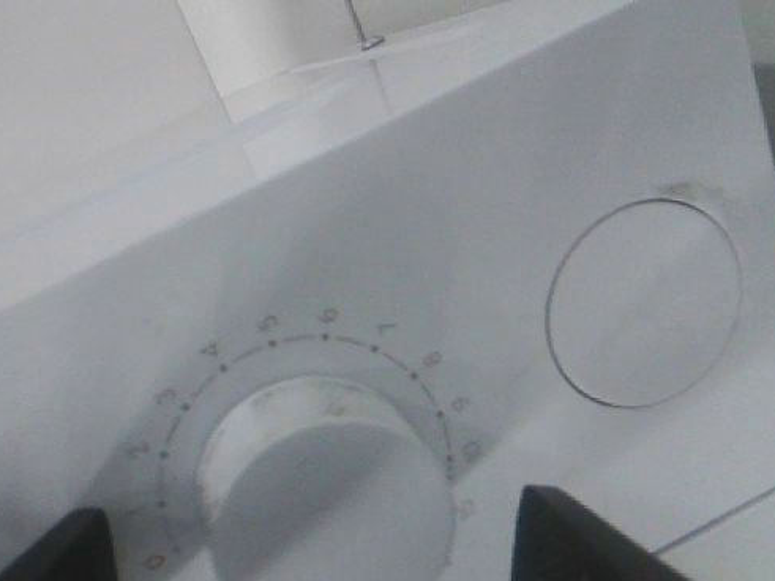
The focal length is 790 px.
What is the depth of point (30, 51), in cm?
66.7
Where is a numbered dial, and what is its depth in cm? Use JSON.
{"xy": [325, 506], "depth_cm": 11.3}
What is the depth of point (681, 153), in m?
0.125
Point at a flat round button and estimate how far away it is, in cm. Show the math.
Position in the image: (644, 302)
Endpoints: (566, 382), (722, 225)
Size in pixels = √((722 - 566)² + (382 - 225)²) = 221 px
True size ≈ 3.5 cm
Depth = focal length · true size / size in pixels = 790 · 3.5 / 221 = 12.5 cm
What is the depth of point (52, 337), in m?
0.116
